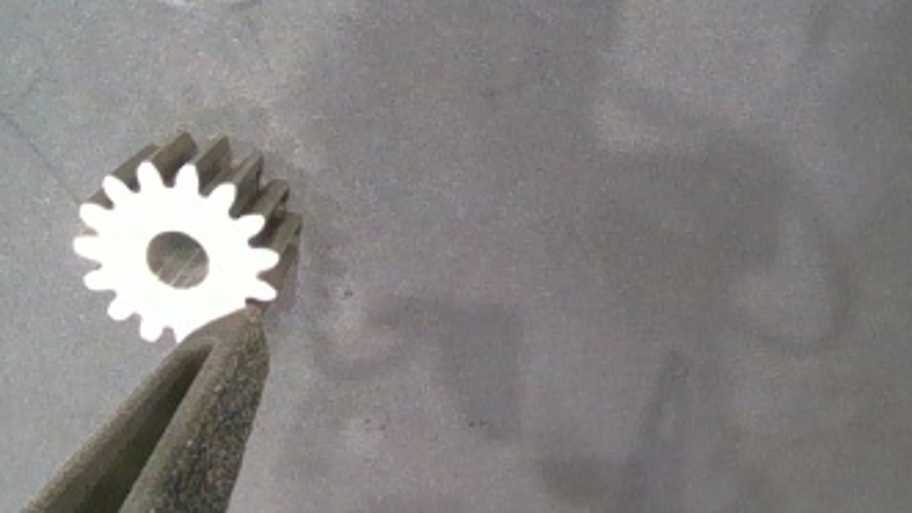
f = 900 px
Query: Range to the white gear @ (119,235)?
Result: 0.221 metres
